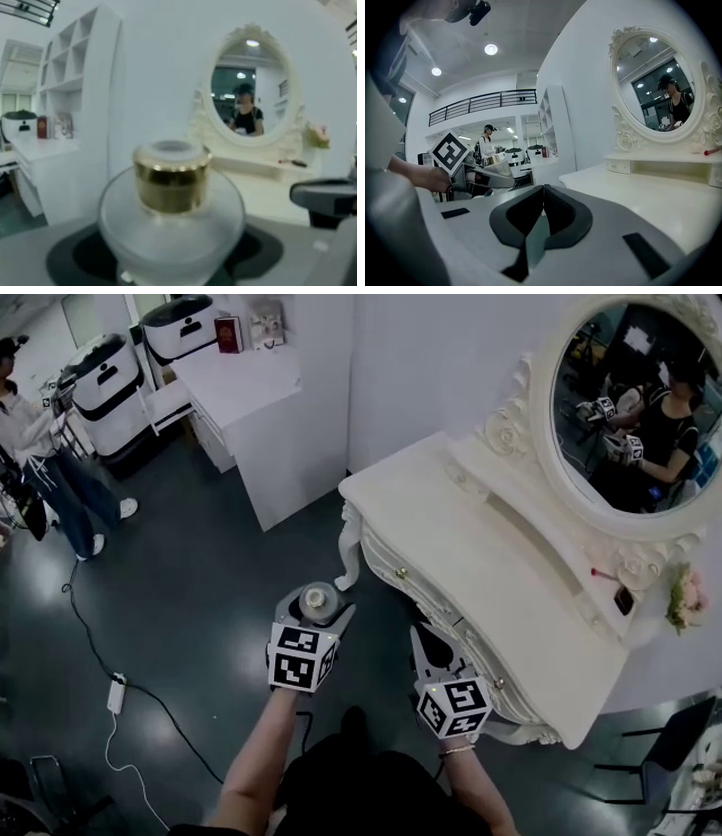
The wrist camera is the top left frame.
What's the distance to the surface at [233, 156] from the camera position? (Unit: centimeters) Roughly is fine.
In camera coordinates, the surface at [233, 156] has a depth of 61 centimeters.
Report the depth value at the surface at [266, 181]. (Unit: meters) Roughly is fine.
The surface at [266, 181] sits 0.55 meters from the camera.
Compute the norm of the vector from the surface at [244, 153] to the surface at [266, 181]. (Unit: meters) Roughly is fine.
The real-world distance between the surface at [244, 153] and the surface at [266, 181] is approximately 0.19 meters.
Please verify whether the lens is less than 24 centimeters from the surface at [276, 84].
nope
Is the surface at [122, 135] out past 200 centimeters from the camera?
nope
